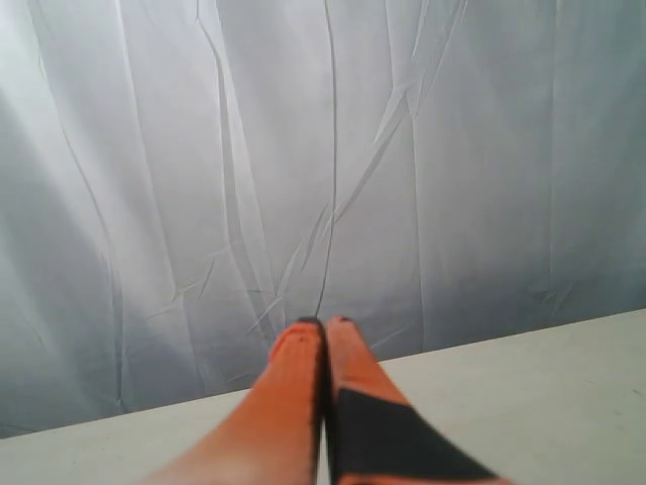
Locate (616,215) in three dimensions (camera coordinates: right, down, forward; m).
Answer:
(0.535, -0.008, 0.911)

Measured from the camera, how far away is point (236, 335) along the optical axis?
0.827 meters

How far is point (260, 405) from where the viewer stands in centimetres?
7.8

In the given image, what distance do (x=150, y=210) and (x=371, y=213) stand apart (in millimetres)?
347

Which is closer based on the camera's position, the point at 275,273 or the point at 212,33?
the point at 212,33

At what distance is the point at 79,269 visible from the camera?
2.423ft

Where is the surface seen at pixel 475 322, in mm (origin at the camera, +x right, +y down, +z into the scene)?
(285, 190, 922)

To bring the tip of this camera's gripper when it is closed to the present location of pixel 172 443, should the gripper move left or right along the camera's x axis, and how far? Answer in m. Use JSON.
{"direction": "left", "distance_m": 0.184}

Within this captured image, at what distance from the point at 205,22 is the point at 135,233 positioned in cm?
32.0

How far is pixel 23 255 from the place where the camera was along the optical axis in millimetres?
713

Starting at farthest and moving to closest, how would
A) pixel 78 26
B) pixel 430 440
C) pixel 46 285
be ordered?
pixel 46 285 → pixel 78 26 → pixel 430 440

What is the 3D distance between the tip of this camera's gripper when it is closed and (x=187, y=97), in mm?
653

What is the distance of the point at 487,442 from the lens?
572 millimetres

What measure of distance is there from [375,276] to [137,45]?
1.672ft

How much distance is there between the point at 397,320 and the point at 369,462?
846 millimetres

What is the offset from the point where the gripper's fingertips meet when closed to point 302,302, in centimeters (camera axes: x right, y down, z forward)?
(-3.4, 10.8, 72.1)

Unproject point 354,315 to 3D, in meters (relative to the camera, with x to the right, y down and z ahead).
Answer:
(0.058, 0.167, 0.866)

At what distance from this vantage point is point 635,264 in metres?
0.951

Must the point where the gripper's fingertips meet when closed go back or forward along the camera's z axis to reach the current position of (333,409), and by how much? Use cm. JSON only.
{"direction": "back", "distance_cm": 2.9}

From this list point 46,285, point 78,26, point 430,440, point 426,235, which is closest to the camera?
point 430,440

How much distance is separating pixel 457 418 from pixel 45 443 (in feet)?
1.692

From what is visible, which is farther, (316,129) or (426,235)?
(426,235)

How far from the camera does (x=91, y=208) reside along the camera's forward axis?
722 millimetres

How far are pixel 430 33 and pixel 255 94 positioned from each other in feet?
0.923

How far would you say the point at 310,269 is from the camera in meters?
0.828

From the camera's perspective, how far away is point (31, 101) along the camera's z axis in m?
0.667
